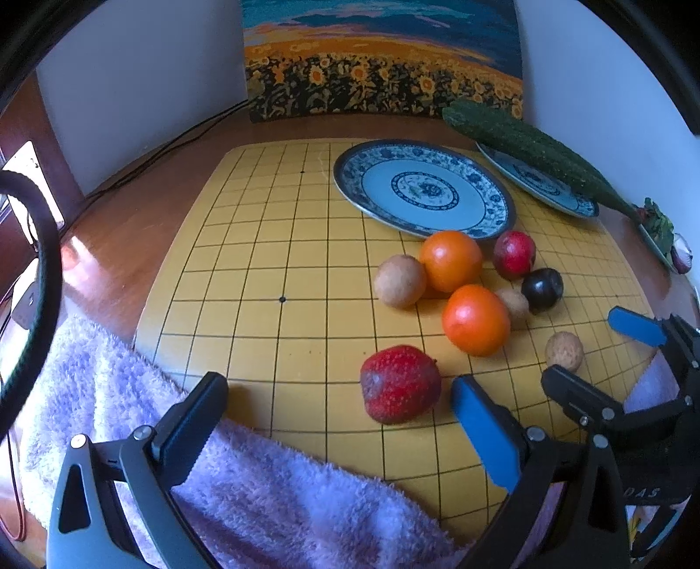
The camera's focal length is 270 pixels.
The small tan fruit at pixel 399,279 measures 1.0 inches across.
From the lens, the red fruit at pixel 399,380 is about 3.4 inches away.
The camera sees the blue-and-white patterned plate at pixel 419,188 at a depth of 7.7 inches.
